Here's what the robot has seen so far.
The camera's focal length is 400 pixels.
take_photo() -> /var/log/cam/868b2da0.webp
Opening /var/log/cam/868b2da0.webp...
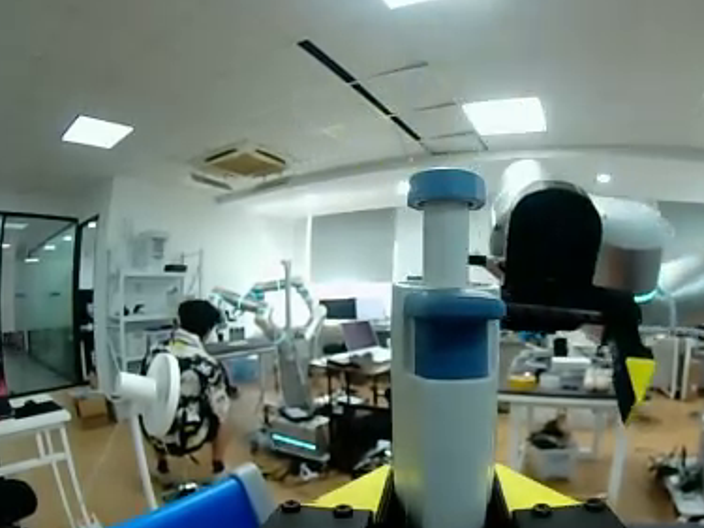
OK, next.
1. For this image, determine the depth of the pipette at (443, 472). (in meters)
0.08
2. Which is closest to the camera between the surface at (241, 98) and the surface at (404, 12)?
surface at (404, 12)
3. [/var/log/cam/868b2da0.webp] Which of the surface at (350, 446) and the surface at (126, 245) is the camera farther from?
surface at (126, 245)
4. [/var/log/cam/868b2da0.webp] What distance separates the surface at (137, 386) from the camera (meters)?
1.34
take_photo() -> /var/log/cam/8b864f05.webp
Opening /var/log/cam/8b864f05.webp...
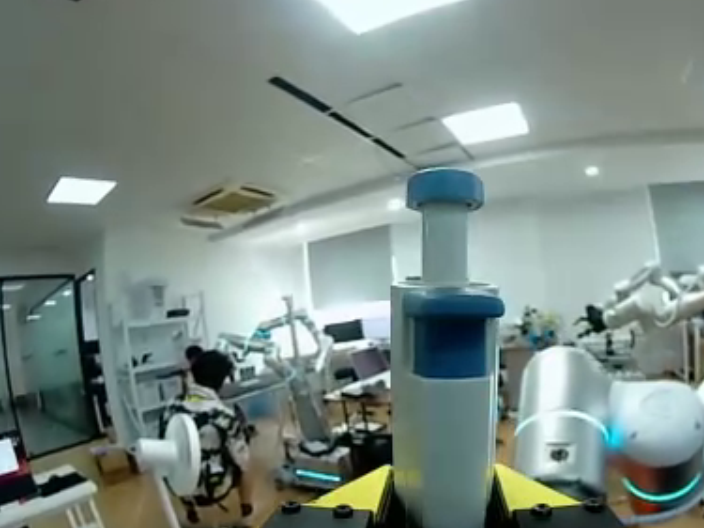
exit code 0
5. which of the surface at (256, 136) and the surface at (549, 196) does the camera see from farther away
surface at (549, 196)
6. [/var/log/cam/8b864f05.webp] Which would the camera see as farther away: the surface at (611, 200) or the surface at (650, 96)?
surface at (611, 200)
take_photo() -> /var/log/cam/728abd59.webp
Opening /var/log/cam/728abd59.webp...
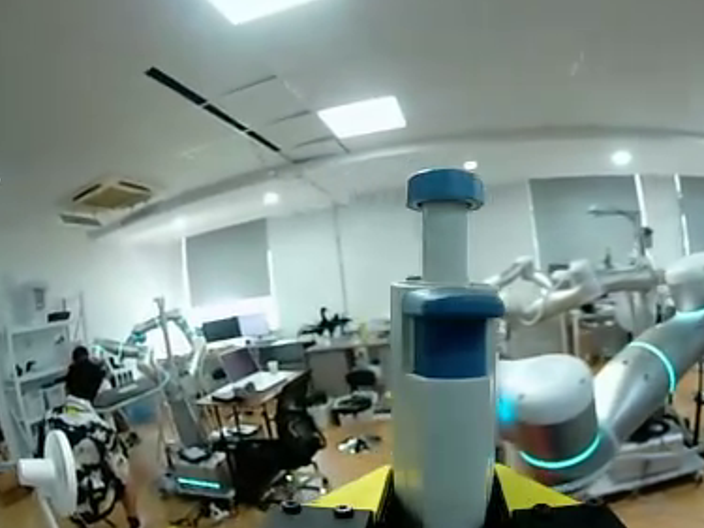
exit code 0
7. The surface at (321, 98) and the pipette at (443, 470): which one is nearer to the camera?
pipette at (443, 470)
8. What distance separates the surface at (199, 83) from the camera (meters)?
2.14
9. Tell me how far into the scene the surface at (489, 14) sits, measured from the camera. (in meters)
1.72
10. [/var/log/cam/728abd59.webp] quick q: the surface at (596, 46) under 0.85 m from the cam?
no
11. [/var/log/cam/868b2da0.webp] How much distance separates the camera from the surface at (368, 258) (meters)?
6.05
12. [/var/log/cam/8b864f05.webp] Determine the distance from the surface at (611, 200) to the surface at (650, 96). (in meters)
2.38
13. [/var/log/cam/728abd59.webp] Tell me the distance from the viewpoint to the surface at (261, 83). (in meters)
2.32
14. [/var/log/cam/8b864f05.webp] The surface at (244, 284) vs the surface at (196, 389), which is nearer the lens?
surface at (196, 389)
